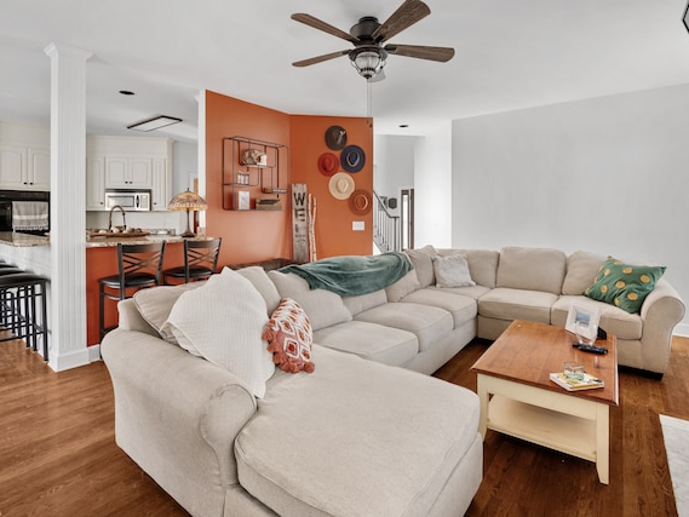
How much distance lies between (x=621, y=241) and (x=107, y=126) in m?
7.31

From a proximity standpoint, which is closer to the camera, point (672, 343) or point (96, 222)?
point (672, 343)

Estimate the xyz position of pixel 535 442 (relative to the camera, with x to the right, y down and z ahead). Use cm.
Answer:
(98, 94, 204)

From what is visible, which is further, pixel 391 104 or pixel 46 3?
pixel 391 104

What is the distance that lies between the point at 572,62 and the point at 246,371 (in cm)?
384

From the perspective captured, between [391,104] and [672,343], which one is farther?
[391,104]

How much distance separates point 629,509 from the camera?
1690mm

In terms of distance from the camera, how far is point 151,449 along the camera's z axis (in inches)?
68.0

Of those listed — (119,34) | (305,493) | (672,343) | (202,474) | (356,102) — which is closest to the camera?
(305,493)

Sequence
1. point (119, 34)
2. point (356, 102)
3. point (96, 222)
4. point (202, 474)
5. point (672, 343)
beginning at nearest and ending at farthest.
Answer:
point (202, 474), point (119, 34), point (672, 343), point (356, 102), point (96, 222)

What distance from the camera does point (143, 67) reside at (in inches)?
150

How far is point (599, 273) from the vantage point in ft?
12.3

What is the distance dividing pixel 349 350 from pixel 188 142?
6475 mm

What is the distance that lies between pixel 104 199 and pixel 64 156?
12.8ft

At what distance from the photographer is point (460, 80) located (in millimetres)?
4134

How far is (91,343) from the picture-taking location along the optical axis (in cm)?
361

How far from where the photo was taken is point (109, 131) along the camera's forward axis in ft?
21.9

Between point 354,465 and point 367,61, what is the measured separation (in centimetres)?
243

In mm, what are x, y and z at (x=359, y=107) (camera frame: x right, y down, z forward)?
(186, -1912, 5110)

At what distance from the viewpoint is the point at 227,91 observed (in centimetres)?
450

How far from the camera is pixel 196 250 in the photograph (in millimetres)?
4362

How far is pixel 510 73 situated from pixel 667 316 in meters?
2.55

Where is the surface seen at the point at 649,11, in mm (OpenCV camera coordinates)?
(2077, -1680, 2707)
